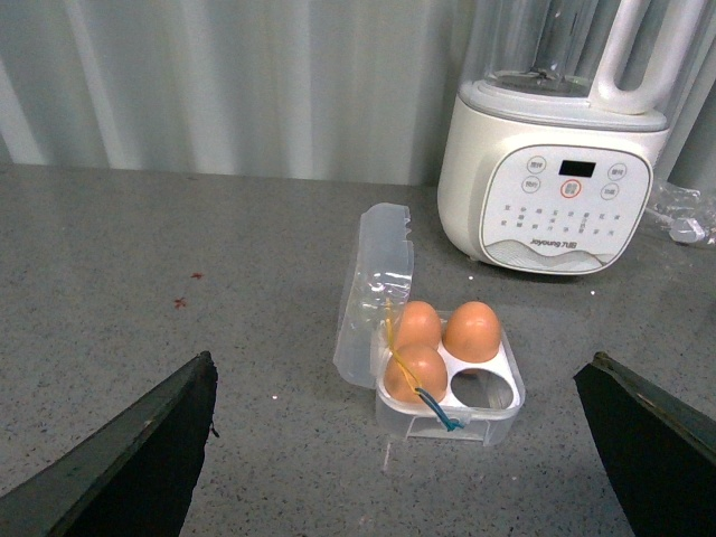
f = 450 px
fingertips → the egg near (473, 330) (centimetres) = 23
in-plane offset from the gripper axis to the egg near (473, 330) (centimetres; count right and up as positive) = 7, -12
